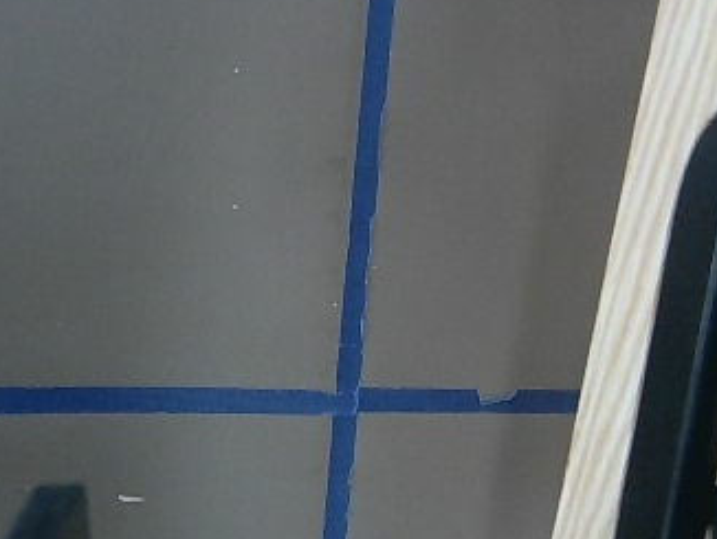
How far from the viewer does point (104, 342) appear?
369 millimetres

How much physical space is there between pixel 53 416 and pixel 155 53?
135 millimetres

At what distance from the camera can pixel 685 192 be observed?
0.146 metres

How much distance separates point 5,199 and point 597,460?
22.0 cm

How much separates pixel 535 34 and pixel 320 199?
0.337 ft

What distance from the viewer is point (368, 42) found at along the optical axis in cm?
37.5

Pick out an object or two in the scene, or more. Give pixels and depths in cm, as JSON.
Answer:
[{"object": "handle", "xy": [700, 465], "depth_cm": 14.0}]

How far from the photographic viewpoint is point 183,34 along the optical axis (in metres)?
0.358

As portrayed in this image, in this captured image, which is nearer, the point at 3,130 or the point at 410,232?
the point at 3,130

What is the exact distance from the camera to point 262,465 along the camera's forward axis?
1.289 feet

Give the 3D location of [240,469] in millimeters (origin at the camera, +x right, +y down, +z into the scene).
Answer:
(-45, 76, 391)

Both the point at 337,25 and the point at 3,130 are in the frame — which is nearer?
the point at 3,130

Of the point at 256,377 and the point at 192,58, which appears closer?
the point at 192,58

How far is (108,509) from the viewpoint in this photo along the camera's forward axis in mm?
380

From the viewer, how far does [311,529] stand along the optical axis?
0.402 m

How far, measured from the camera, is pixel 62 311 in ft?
1.193

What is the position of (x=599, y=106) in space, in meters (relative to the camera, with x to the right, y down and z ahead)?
(0.093, -0.063, 0.402)

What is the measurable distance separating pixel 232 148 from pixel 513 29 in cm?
11.5
